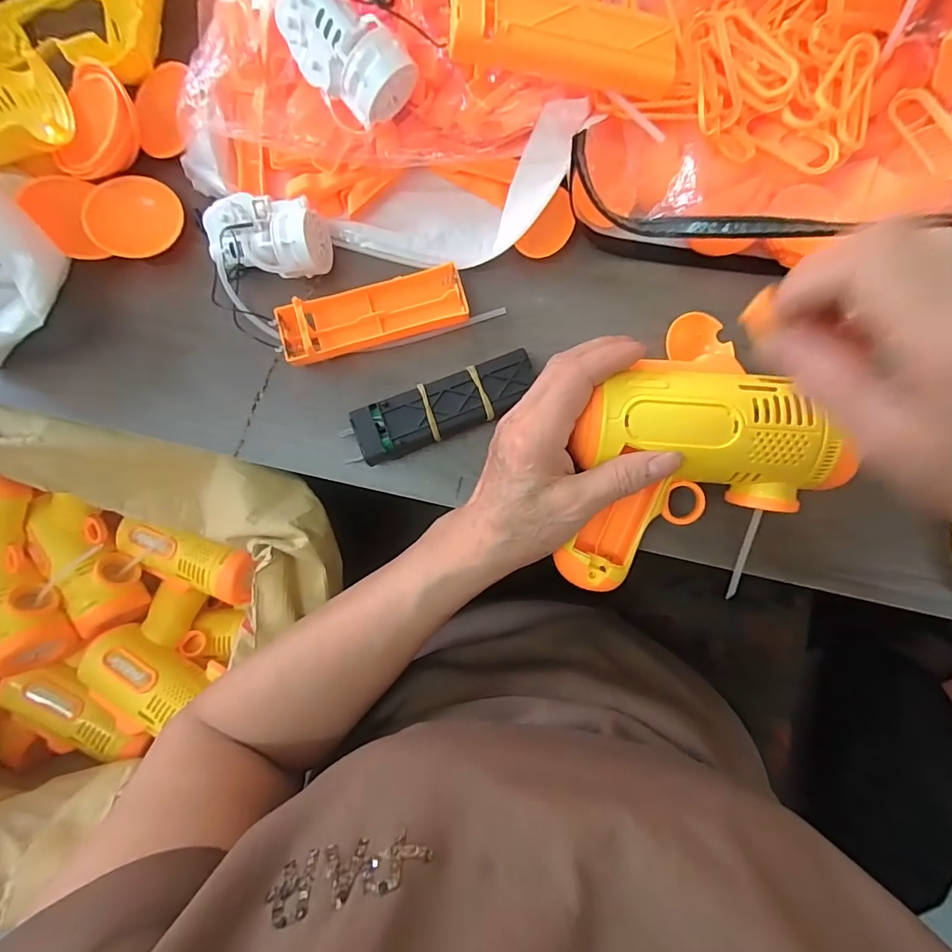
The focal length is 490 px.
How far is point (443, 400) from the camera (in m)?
0.274
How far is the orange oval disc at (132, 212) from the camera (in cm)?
29.9
